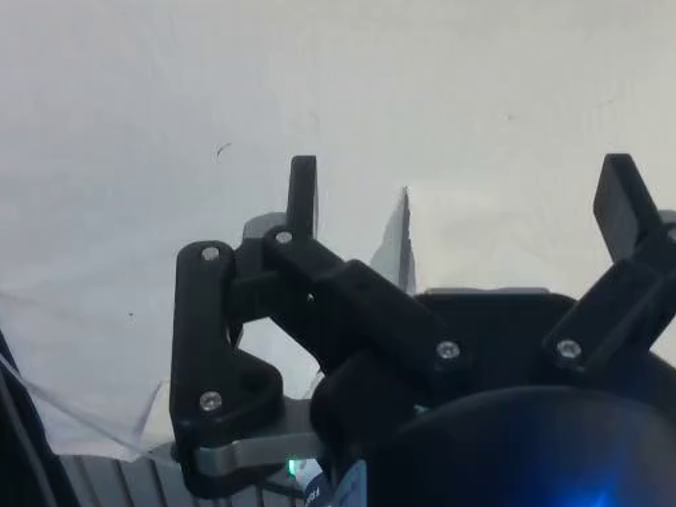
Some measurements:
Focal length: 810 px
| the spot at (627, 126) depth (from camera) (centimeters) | 64.8 |
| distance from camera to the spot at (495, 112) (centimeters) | 63.5 |
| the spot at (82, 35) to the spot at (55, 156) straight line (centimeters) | 11.3 |
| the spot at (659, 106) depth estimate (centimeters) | 63.6 |
